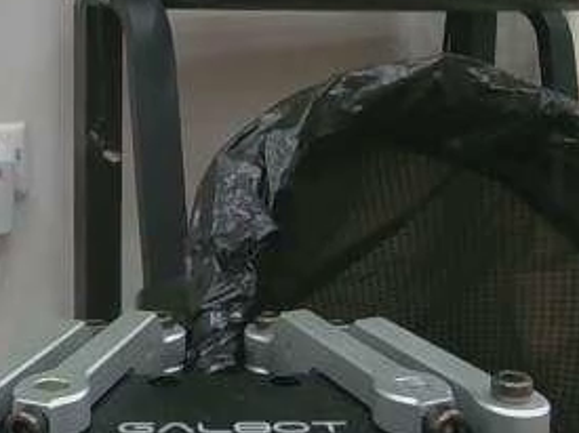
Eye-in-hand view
Estimate the distance from the camera to the point at (550, 190).
[A] 29.2 centimeters [B] 73.3 centimeters [C] 46.3 centimeters
[A] 29.2 centimeters
Tell me the distance from the viewpoint to the point at (510, 320).
[A] 9.2 centimeters [B] 16.5 centimeters [C] 29.8 centimeters [D] 5.1 centimeters
[C] 29.8 centimeters
What's the camera depth reading for the point at (512, 337)?
[A] 6.8 centimeters [B] 29.8 centimeters [C] 3.2 centimeters [D] 14.2 centimeters
[B] 29.8 centimeters
Please estimate how far the point at (470, 78) lies from the point at (558, 286).
[A] 5.9 centimeters [B] 4.1 centimeters [C] 8.4 centimeters
[C] 8.4 centimeters
The point at (470, 78) is it farther from camera than the point at (558, 286)?
[A] Yes [B] No
[B] No
If you stretched a string from the point at (512, 234) straight to the point at (550, 190), how long would it be?
1.9 centimeters
